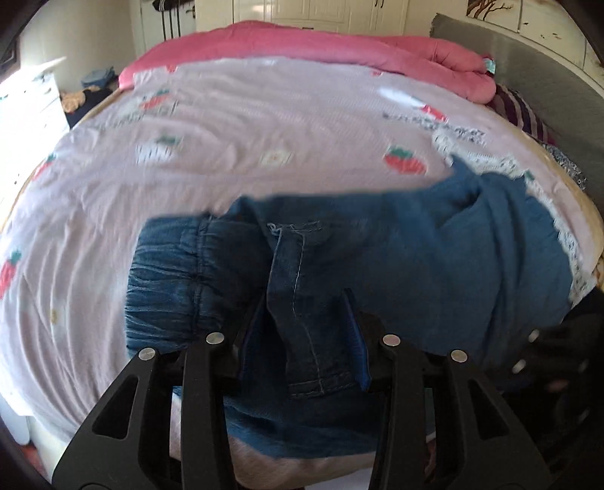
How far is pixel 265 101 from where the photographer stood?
0.327m

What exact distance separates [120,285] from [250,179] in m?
0.147

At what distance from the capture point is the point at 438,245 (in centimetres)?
14.1

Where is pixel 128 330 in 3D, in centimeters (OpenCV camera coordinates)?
(-8.1, 4.2, 8.1)

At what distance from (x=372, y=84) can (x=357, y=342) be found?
552 mm

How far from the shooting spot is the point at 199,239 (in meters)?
0.104

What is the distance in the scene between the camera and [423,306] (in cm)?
11.9

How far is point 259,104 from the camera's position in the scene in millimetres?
314

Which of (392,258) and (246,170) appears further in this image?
(246,170)

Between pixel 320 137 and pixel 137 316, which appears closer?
pixel 137 316

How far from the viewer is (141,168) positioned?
0.208m

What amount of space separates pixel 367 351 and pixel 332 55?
2.460 ft

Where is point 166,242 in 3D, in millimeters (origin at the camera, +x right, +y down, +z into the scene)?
(-68, 1, 103)

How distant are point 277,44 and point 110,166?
597 millimetres

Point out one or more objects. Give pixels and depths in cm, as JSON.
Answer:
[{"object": "bed", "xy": [264, 151], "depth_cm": 24.2}, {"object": "strawberry-print sheet", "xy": [227, 124], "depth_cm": 27.4}]

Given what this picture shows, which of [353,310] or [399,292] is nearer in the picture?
[353,310]

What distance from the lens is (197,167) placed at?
0.706 ft

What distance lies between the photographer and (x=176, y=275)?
96 millimetres
